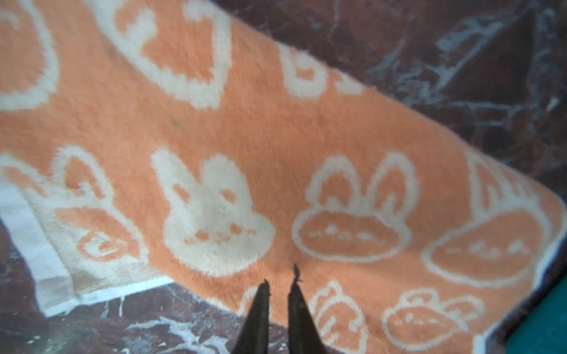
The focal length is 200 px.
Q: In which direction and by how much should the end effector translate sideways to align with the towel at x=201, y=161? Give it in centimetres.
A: I'd say 3.0 centimeters left.
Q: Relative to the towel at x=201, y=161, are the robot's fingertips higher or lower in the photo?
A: The robot's fingertips are lower in the photo.
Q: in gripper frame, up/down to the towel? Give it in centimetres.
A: A correction of 5.6 centimeters up.
